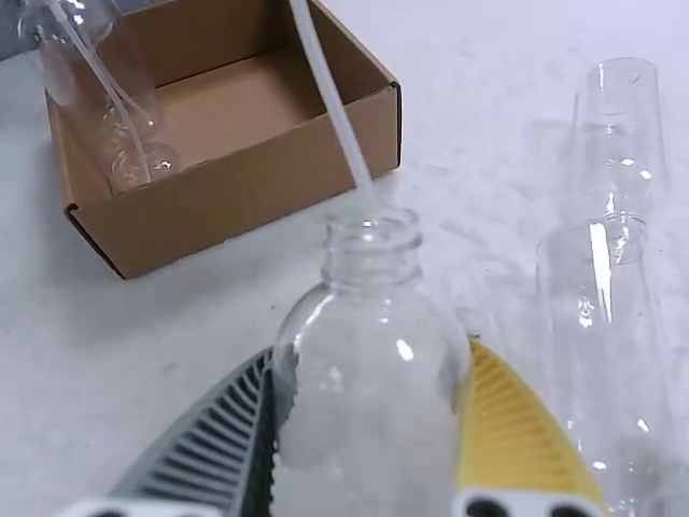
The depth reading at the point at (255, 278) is 23.8 centimetres.
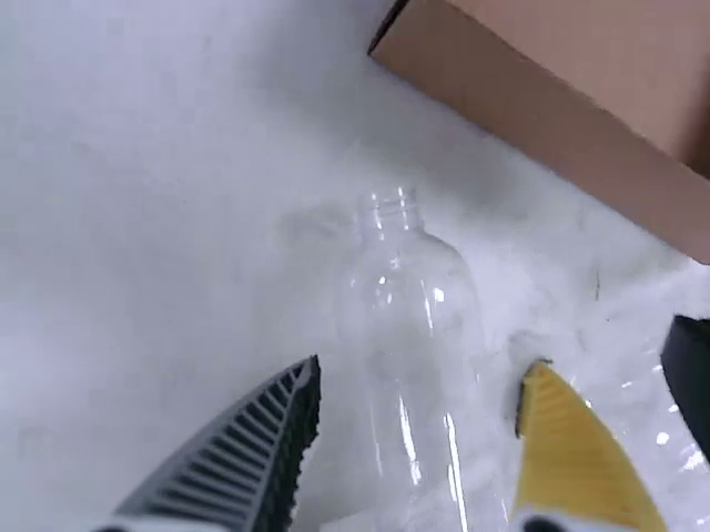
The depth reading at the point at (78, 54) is 14.5 centimetres.
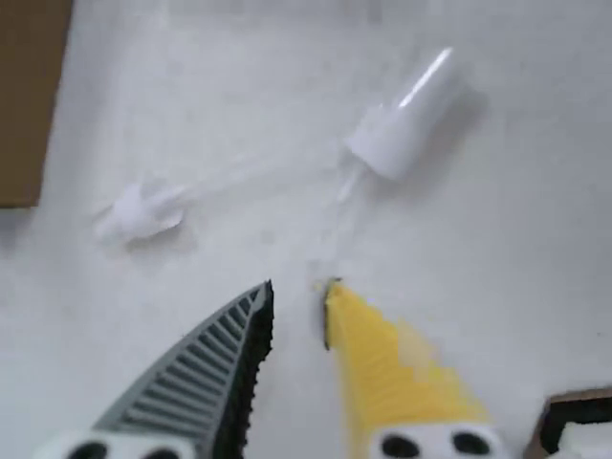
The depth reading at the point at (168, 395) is 8.6 centimetres.
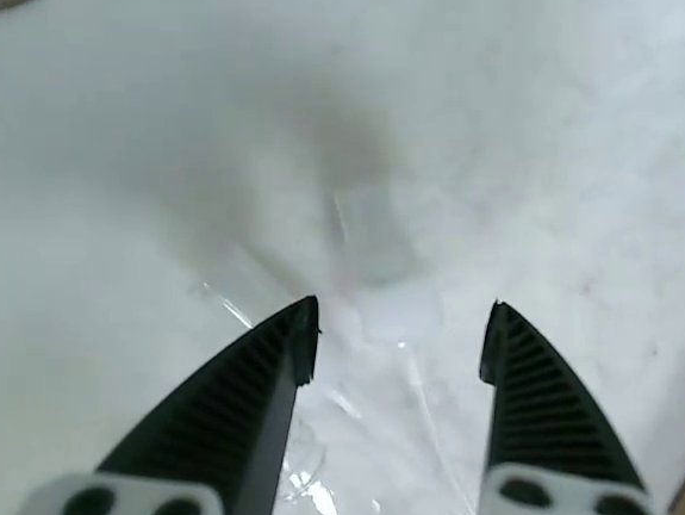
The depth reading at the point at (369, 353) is 16.8 centimetres.
